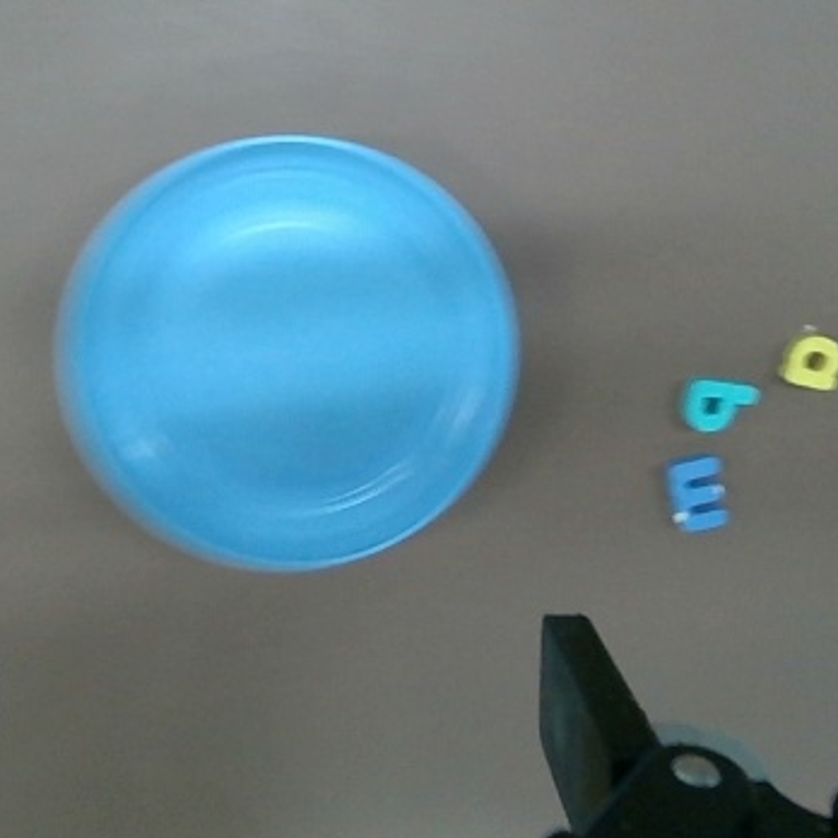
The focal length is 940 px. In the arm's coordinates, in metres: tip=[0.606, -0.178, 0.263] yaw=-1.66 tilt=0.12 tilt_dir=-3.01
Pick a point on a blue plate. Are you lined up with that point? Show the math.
Blue plate: at (285, 345)
Where the gripper would land: (289, 305)
Gap right in the picture: about -0.002 m
Gap up in the picture: about -0.019 m
Picture right, in the arm's axes = (cos(yaw), sin(yaw)) = (cos(-1.66), sin(-1.66)) = (-0.089, -0.996)
Picture up, in the arm's axes = (-sin(yaw), cos(yaw)) = (0.996, -0.089)
Move = gap right * picture right + gap up * picture up = -0.002 * (-0.089, -0.996) + (-0.019) * (0.996, -0.089) = (-0.019, 0.004) m
Goal = tip + move = (0.606, -0.178) + (-0.019, 0.004) = (0.587, -0.174) m
Length of the move = sqrt((-0.019)^2 + 0.004^2) = 0.019 m
Lined up (within 0.02 m)? 0.019 < 0.02, so yes
